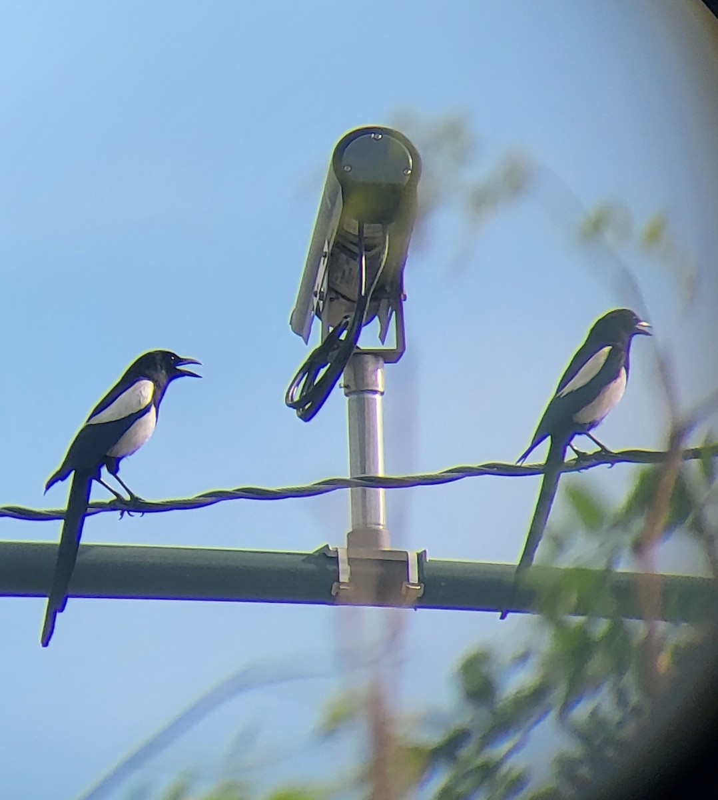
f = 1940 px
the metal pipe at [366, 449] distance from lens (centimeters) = 252.1
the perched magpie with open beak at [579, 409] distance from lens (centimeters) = 267.0
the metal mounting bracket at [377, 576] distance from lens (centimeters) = 245.7
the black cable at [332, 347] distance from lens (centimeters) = 256.1
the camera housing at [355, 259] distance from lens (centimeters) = 250.9
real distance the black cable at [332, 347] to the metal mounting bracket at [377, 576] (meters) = 0.317
